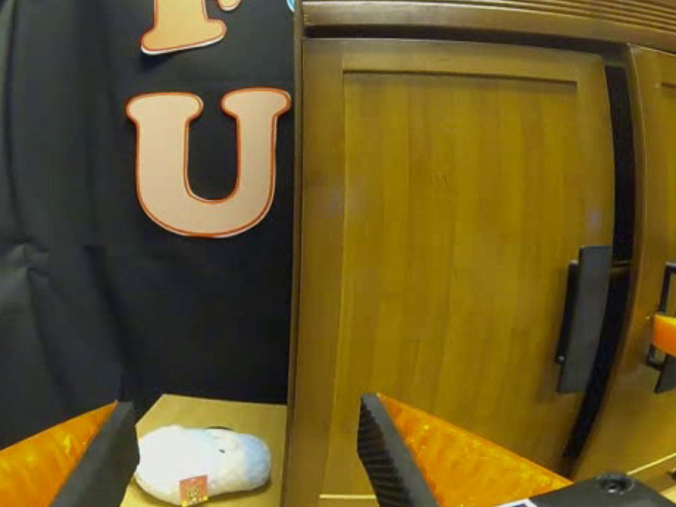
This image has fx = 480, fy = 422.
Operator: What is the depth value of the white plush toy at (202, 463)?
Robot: That's 20.1 inches.
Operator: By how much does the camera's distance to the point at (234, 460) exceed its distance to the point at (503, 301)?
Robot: The point at (234, 460) sits 6.9 inches further back.
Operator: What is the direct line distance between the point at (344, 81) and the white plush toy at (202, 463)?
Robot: They're about 19.9 inches apart.
